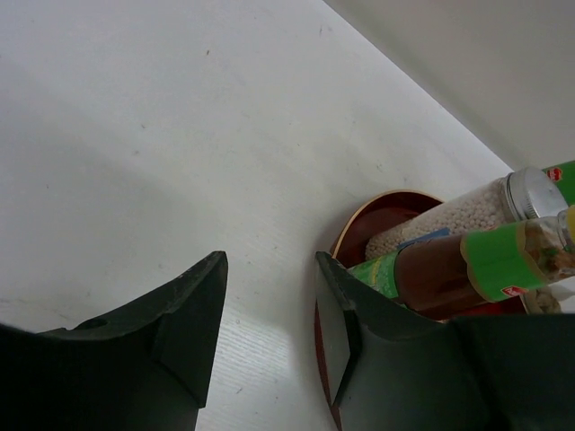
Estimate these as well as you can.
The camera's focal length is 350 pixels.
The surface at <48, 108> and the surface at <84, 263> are 0.112 metres apart.
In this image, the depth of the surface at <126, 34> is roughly 0.289 metres.
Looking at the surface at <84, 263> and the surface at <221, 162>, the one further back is the surface at <221, 162>.
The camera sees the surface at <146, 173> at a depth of 0.255 metres.
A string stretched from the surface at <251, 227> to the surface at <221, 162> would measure 0.061 metres.
